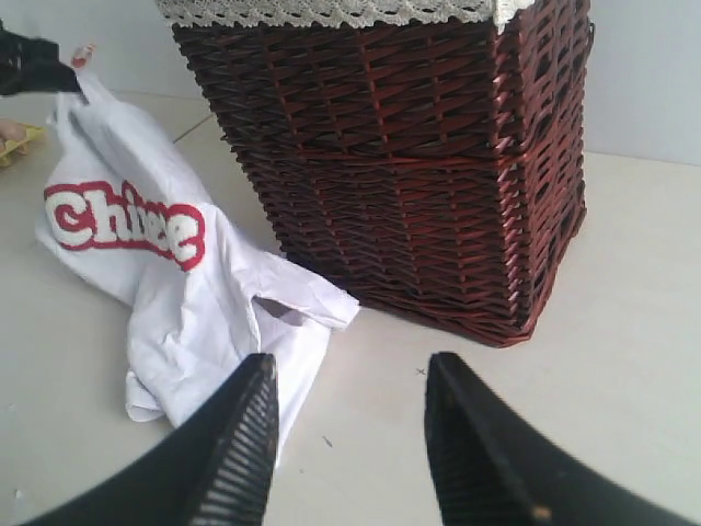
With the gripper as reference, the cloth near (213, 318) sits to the left.
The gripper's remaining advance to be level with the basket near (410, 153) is 29.2 centimeters.
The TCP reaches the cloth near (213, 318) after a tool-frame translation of 13.3 centimeters left, 18.7 centimeters down and 38.1 centimeters forward.
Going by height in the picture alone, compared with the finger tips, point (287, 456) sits lower.
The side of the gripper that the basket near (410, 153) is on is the right.
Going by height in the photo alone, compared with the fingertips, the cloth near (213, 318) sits higher.
